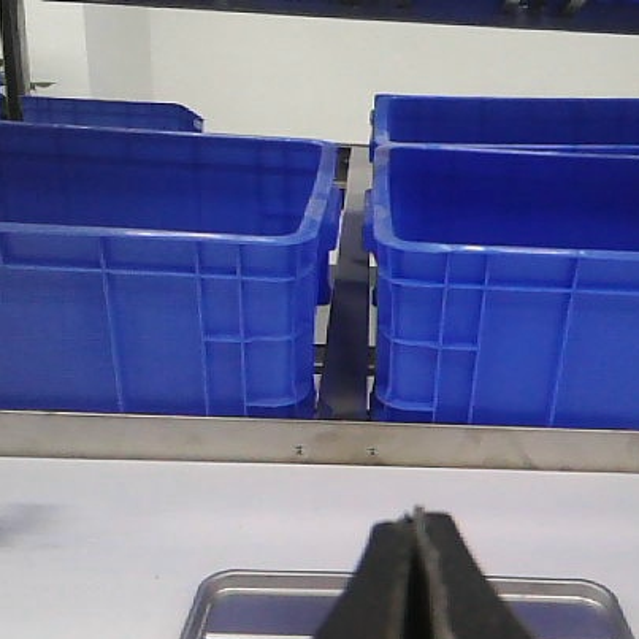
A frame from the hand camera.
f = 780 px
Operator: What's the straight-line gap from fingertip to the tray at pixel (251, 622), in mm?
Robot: 338 mm.
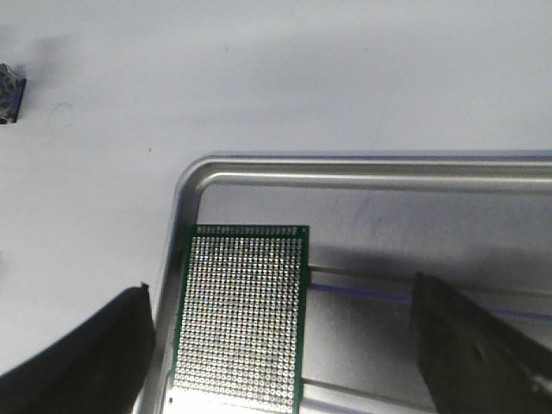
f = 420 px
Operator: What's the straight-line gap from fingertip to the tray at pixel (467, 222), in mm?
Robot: 89 mm.
